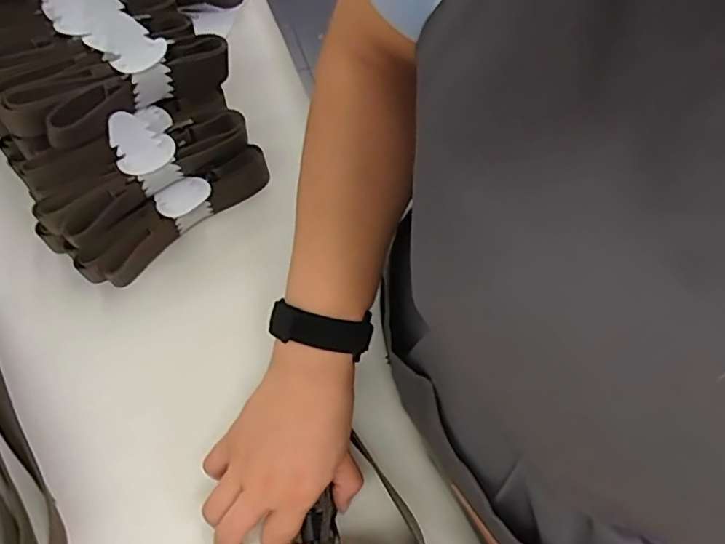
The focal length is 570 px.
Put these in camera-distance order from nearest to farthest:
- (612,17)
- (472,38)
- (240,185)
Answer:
(612,17)
(472,38)
(240,185)

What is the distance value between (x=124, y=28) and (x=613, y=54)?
1.486 feet

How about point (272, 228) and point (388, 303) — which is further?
point (272, 228)

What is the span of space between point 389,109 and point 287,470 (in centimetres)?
23.8

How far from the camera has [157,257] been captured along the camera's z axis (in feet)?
1.79

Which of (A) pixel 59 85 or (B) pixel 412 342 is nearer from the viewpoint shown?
(B) pixel 412 342

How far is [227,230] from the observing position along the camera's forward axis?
0.56 metres

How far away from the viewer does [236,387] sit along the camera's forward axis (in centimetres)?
48.5

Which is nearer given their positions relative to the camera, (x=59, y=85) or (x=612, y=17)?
(x=612, y=17)

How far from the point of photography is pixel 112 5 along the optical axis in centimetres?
50.2

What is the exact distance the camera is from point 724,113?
0.16m

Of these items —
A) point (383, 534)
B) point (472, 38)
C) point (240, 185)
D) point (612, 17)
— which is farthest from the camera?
point (240, 185)

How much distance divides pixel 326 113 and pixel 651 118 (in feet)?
0.68

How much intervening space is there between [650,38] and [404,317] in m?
0.24

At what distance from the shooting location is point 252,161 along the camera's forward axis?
1.816 feet

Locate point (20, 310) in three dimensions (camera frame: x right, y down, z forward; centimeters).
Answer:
(-30.9, 3.5, 51.6)

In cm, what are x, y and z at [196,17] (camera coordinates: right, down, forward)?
(-20.5, -31.4, 70.3)

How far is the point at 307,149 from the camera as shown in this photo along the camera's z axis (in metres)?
0.37

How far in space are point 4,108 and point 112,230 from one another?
12.5 cm

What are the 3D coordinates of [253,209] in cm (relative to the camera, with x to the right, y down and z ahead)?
(-10.8, -6.2, 56.6)

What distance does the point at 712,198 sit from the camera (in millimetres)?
166

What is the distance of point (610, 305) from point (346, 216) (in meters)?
0.19

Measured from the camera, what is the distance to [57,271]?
1.781 feet
